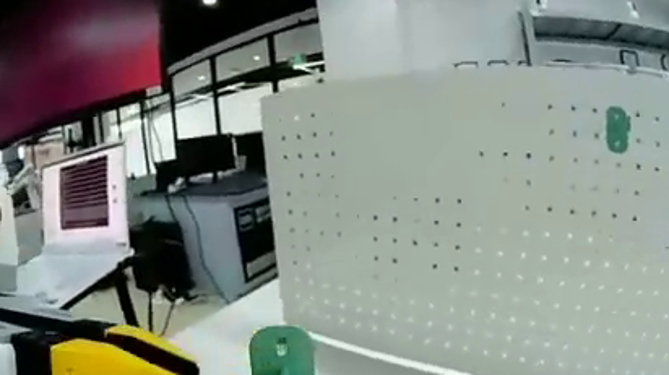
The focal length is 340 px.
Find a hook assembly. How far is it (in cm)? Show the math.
Location: (281, 361)
Opposite edges: (250, 371), (315, 367)
Apparent size = sqrt((315 - 250)**2 + (371 - 367)**2) = 65 px
Physical size ~ 2.6 cm
Depth = focal length * physical size / apparent size = 340 * 2.6 / 65 = 13.6 cm
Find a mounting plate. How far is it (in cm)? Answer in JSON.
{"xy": [491, 221], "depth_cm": 31.6}
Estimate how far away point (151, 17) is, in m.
0.49
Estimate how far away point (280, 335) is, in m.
0.13
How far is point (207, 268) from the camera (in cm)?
249.9
